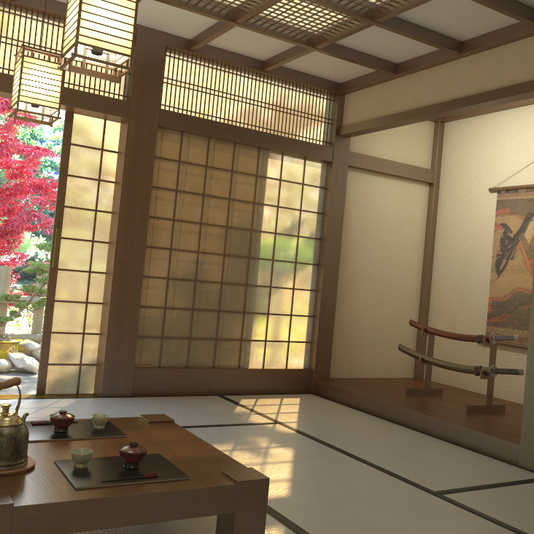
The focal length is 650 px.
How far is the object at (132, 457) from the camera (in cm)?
231.1
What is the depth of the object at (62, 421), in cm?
270.0
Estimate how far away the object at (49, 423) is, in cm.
280.8
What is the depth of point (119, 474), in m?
2.275
